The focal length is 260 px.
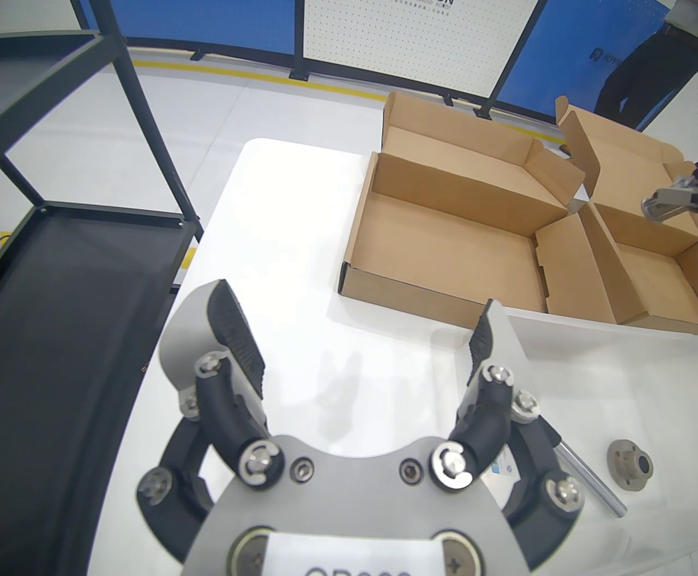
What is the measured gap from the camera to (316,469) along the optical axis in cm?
6.2

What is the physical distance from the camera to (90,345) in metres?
0.421

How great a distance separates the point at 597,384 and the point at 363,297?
1.097ft

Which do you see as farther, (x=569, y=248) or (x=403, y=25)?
(x=403, y=25)

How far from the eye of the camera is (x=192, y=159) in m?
1.211

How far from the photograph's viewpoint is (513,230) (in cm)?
43.9

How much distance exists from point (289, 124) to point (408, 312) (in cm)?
154.1

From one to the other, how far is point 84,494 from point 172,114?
1735 mm

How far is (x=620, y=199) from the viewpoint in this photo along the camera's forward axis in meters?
0.438

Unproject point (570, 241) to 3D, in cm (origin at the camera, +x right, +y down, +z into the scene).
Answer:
(32.9, -7.0, 37.0)

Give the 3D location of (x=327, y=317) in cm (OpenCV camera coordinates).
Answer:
(-2.3, 3.3, 31.1)

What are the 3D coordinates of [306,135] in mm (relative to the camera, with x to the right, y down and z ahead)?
(-227, -857, 1429)

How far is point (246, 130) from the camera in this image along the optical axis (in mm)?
1378

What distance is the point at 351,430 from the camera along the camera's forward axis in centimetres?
25.5

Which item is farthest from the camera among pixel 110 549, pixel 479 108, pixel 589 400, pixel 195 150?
pixel 479 108

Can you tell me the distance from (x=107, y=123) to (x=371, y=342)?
1859mm

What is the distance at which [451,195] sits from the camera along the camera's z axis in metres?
0.408

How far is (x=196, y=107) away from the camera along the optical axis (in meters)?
1.419

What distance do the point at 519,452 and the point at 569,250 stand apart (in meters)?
0.409

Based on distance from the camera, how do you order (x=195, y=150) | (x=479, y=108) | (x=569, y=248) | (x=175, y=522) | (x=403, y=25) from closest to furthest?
(x=175, y=522) < (x=569, y=248) < (x=195, y=150) < (x=403, y=25) < (x=479, y=108)

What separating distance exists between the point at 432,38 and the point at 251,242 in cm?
202.9

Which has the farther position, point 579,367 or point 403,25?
point 403,25

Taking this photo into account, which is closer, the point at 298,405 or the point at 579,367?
the point at 298,405
